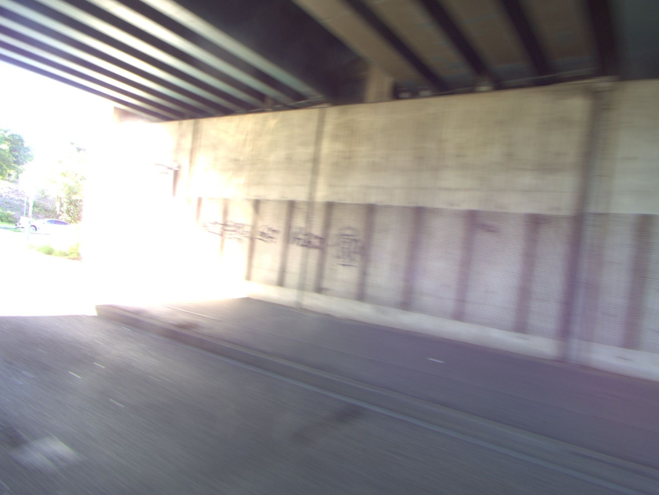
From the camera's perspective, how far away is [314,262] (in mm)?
9372

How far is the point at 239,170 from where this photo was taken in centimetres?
1072

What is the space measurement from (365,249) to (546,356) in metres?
3.81

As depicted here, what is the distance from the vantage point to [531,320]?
698 cm

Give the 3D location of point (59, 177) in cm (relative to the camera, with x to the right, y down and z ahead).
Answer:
(-3082, -767, 4655)

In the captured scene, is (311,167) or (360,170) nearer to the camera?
(360,170)

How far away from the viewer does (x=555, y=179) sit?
22.9ft

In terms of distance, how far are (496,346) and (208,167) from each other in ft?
27.8

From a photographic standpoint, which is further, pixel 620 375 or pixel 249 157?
pixel 249 157

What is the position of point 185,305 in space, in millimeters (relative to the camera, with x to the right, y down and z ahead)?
(-2942, 1149, 8269)

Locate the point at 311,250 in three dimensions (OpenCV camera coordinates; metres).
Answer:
(-0.43, 0.06, 9.45)

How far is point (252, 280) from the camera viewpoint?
10.2 metres

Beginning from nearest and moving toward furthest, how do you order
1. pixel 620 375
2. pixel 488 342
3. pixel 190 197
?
pixel 620 375, pixel 488 342, pixel 190 197

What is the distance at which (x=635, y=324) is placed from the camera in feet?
20.5

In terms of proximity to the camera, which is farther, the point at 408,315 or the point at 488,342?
the point at 408,315

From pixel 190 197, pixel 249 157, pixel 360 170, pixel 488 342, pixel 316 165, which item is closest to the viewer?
pixel 488 342

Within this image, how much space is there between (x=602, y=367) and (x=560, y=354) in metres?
0.59

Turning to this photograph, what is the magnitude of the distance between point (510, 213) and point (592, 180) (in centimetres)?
131

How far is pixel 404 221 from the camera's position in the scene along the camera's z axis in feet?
27.2

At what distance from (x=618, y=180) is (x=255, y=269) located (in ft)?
24.9

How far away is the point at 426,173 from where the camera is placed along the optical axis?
8139 mm

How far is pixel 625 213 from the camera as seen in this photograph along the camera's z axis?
645 centimetres

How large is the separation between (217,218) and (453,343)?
686 cm
